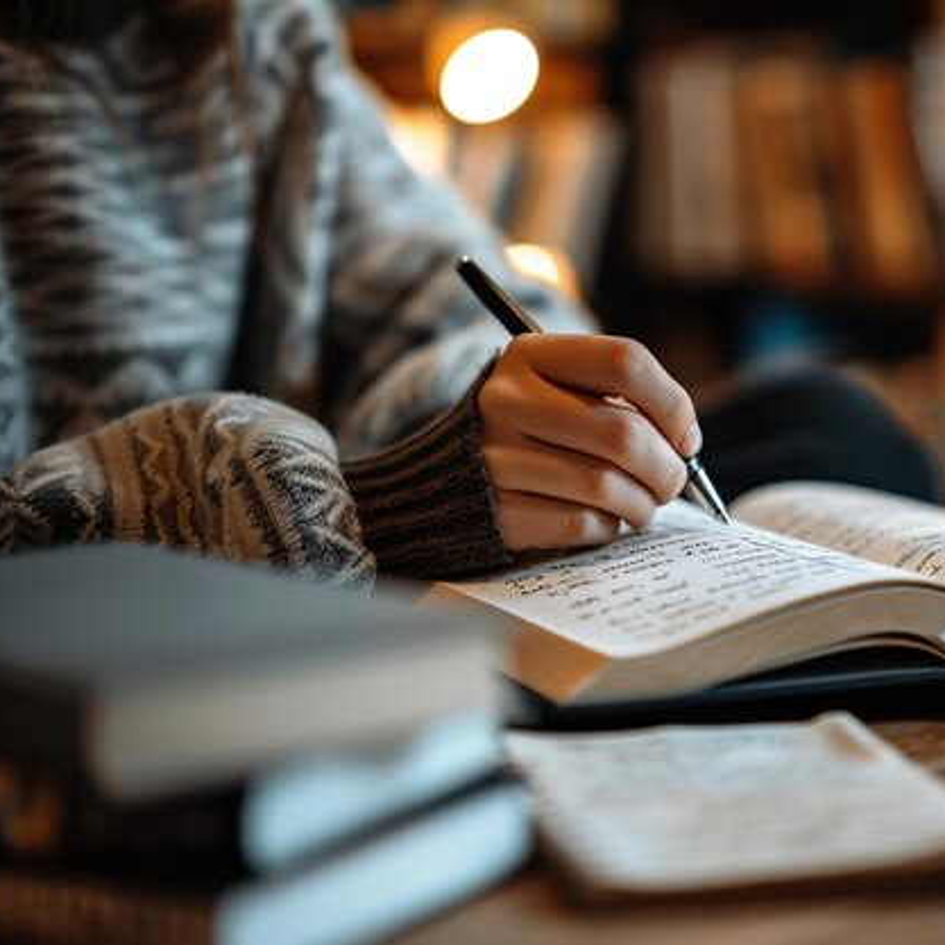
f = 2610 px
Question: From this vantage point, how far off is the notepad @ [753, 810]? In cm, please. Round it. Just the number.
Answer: 64

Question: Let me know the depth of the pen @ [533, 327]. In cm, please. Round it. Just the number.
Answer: 89

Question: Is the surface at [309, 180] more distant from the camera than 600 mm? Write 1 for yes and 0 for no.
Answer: 1

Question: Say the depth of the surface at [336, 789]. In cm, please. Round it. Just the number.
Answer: 59

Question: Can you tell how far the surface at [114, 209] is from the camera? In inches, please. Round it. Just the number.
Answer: 42

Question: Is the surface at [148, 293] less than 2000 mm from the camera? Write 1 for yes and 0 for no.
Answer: 1

